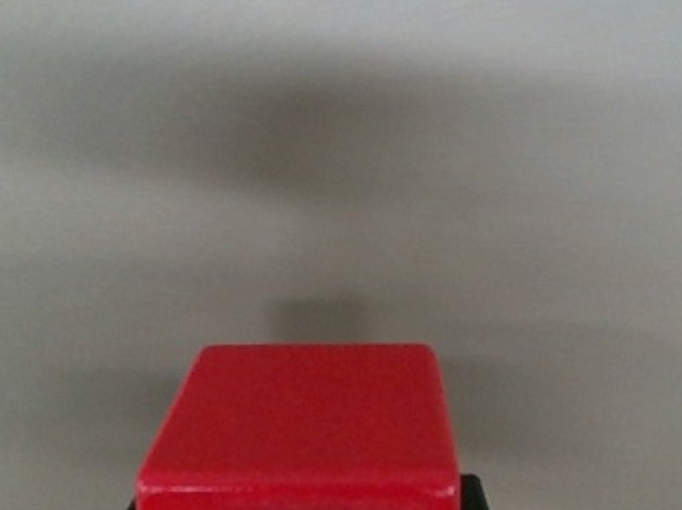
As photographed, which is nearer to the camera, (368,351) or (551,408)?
(368,351)

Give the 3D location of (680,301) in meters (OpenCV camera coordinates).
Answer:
(0.096, 0.013, 0.220)

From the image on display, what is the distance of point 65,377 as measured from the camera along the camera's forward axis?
23.0 cm

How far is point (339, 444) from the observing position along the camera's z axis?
5.12 inches

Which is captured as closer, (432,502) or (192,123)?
(432,502)

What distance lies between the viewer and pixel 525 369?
0.23 metres

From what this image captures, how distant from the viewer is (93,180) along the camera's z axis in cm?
21.1

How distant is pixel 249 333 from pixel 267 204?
3.8 cm

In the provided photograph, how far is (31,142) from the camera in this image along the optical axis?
0.683 feet

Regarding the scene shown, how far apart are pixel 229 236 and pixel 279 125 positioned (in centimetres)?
3.4

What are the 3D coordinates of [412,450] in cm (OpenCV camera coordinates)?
(1.2, 3.2, 12.8)

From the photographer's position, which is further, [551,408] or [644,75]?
[551,408]

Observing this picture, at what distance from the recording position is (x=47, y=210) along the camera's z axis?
214 millimetres

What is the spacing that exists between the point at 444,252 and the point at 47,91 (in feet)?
0.37

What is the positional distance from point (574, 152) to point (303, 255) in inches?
3.08

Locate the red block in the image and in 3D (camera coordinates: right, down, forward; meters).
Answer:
(293, 502), at (-0.007, 0.037, 0.120)

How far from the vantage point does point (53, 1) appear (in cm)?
19.7

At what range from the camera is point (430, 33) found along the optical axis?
0.20m
